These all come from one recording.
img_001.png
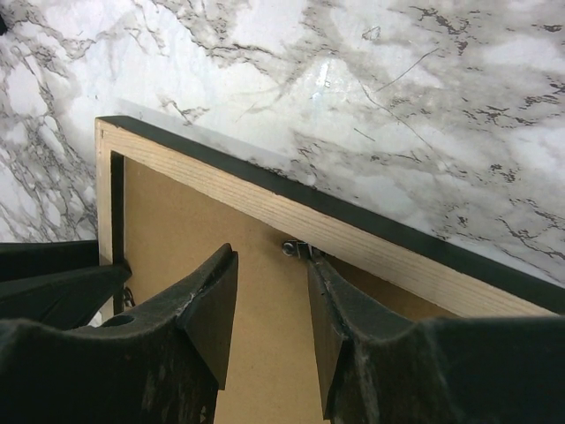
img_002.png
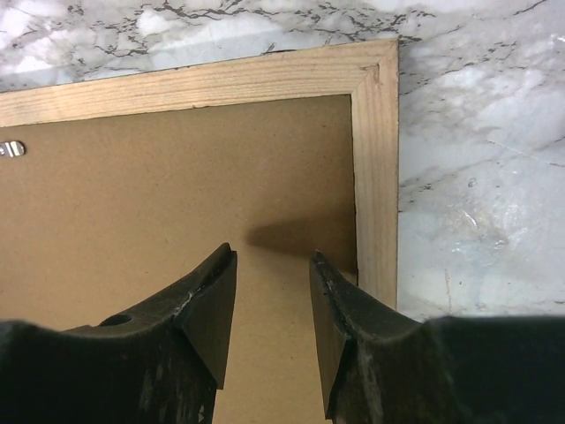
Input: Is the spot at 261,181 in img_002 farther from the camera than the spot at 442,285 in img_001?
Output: yes
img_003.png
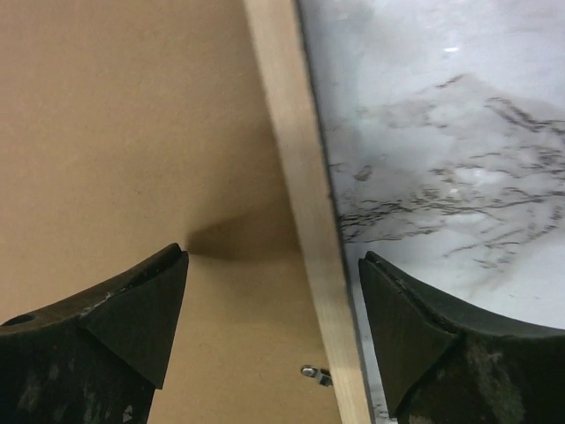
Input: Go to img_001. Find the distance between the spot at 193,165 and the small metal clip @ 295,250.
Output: roughly 2.4 inches
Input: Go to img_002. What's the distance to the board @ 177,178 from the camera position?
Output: roughly 6.3 inches
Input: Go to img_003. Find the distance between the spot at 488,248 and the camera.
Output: roughly 5.7 inches
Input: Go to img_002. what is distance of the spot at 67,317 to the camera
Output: roughly 8.8 inches
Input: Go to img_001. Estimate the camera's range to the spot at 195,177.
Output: roughly 6.4 inches
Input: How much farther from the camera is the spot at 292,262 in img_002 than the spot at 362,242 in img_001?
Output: 1.3 inches
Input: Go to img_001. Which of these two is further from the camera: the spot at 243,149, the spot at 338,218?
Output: the spot at 243,149
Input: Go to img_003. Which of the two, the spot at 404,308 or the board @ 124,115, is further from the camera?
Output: the board @ 124,115
